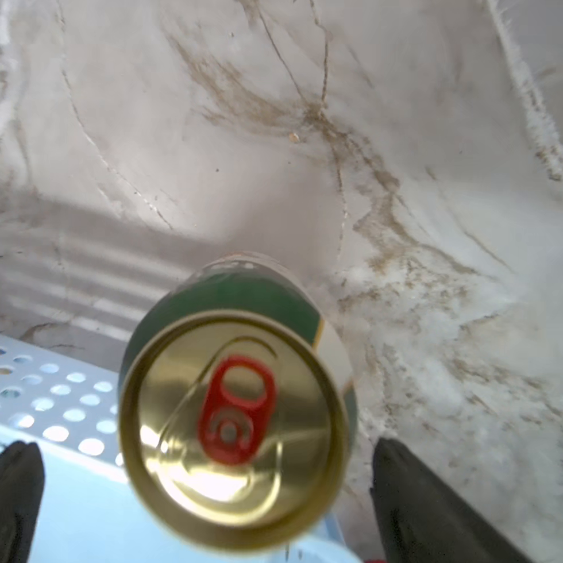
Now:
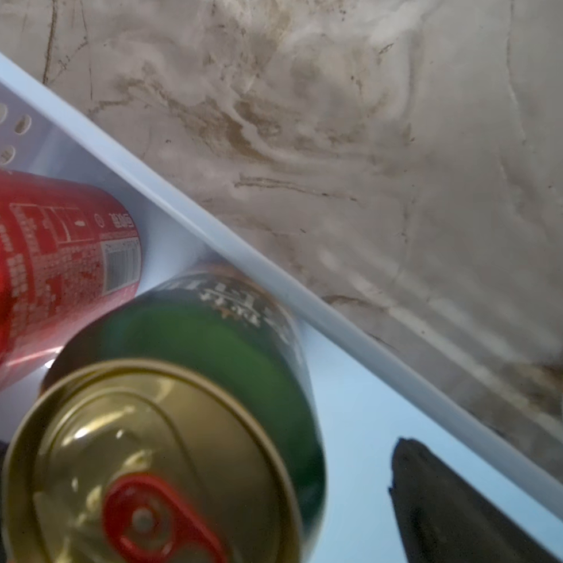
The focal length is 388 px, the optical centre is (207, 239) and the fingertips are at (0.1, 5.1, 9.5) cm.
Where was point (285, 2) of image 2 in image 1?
out of view
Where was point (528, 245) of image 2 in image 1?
[138, 238]
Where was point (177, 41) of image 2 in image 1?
out of view
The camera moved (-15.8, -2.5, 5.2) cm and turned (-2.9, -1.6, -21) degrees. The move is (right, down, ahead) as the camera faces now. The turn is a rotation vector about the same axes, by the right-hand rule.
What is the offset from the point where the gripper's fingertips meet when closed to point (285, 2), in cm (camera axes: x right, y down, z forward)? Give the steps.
Same point in image 1: out of view, so can't triangulate
Estimated depth ≈ 17.1 cm
Right of the camera ≈ 3.4 cm
Down from the camera ≈ -9.8 cm
Offset = (right, down, depth) − fingertips = (3.4, -9.8, 17.1) − (0.1, 5.1, 9.5) = (3.3, -14.9, 7.6) cm
If I closed now, would that point be between the fingertips? no
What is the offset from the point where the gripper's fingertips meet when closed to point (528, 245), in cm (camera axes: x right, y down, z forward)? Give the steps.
Same point in image 1: (138, 238)
Lens distortion: small
Corrected for the turn = (138, 238) rotated by (2.9, 1.6, 21) degrees = (157, 196)
Parallax in x = 157 − 528 = -371 px
Pixels from centre = 157 − 207 = -50 px
Depth = (focal length × move right − pixels from centre × move ahead) ÷ parallax = (388 × (-15.8) − (-50) × 5.2) ÷ (-371) = (-6130.4 − (-260)) ÷ (-371) = -5870.4 ÷ (-371) = 15.8 cm
Right of the camera = (x − centre x) × depth ÷ focal length = (528 − 207) × 15.8 ÷ 388 = 13.1 cm
Down from the camera = (y − centre y) × depth ÷ focal length = (245 − 239) × 15.8 ÷ 388 = 0.2 cm
Offset = (right, down, depth) − fingertips = (13.1, 0.2, 15.8) − (0.1, 5.1, 9.5) = (13.0, -4.9, 6.3) cm
If I closed now, would that point be between the fingertips? no
